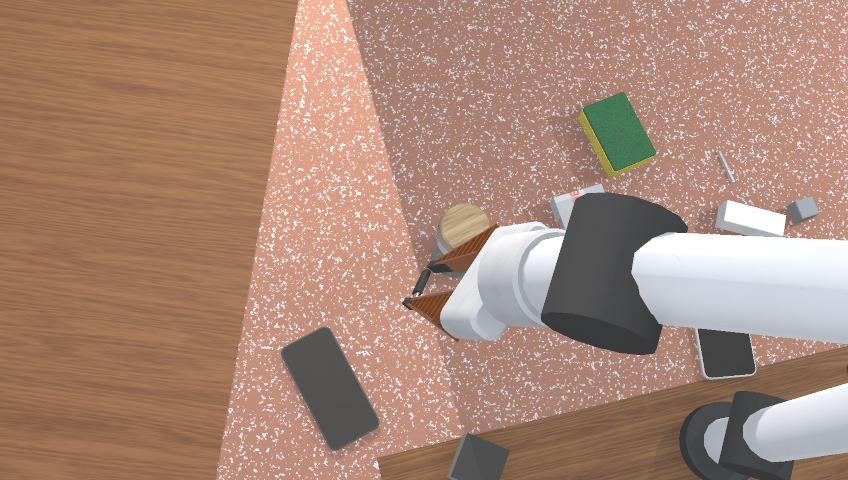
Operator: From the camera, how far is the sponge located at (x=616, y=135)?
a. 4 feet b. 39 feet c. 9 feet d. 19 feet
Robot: a
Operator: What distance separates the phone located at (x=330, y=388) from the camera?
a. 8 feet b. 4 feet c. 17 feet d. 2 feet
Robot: b
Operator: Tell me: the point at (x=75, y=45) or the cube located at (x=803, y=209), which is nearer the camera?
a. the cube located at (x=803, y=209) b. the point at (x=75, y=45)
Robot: a
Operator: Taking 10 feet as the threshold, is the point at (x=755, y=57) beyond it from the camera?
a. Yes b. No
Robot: b
